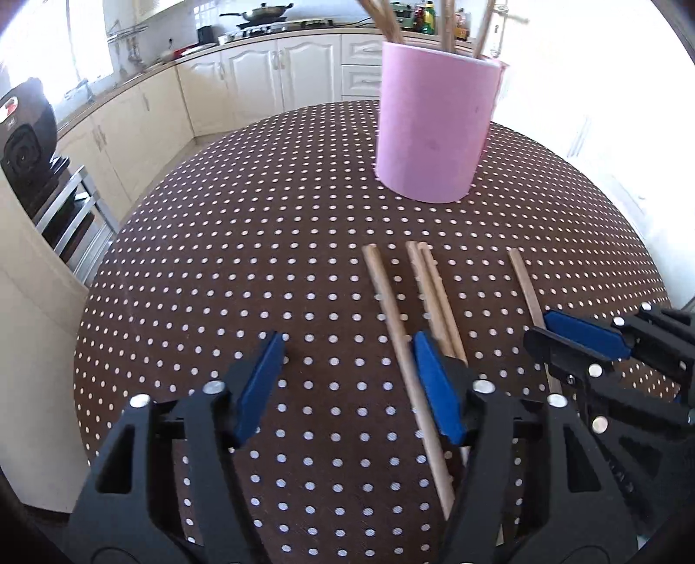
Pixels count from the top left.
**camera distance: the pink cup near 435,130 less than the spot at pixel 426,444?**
nope

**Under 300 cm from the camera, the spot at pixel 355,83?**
yep

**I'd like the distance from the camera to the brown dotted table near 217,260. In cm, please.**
That's 15.9 cm.

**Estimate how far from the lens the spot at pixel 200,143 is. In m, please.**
1.642 m from the camera.

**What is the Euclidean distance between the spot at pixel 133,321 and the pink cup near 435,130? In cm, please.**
23.1 cm or so.

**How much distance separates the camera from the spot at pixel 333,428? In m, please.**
0.103 m, roughly.

